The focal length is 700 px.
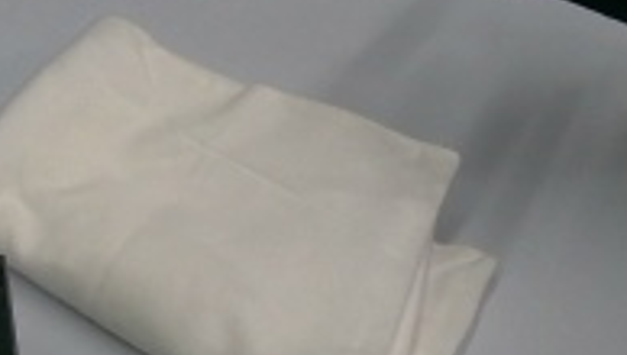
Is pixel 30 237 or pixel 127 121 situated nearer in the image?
pixel 30 237

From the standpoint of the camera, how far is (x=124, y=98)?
315mm

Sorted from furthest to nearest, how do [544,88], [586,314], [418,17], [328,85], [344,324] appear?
[418,17] > [544,88] > [328,85] > [586,314] > [344,324]

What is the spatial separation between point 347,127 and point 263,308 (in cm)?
9.9

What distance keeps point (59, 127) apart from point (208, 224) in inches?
3.00

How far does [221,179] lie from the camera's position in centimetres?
30.0

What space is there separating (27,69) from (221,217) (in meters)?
0.153

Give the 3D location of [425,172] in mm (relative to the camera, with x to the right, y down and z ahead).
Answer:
(49, -2, 312)

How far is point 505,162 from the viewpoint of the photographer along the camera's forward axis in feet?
1.250

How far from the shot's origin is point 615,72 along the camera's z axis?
1.535 ft

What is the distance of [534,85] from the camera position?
440 millimetres

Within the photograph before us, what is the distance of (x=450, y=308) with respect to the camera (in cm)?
29.3

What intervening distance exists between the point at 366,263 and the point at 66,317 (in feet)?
0.395

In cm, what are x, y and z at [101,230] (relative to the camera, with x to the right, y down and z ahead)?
(-8.1, 2.1, 26.7)

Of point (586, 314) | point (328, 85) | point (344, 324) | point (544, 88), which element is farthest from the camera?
point (544, 88)

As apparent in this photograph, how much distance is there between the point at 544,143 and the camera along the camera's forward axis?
1.312ft

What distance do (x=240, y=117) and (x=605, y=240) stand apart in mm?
192

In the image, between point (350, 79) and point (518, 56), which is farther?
point (518, 56)

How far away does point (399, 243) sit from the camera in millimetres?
298

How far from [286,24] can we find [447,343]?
236 millimetres

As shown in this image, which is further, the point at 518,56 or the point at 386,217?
the point at 518,56

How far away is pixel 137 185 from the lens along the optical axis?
291 mm

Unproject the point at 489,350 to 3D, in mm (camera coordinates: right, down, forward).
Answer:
(74, 73, 292)
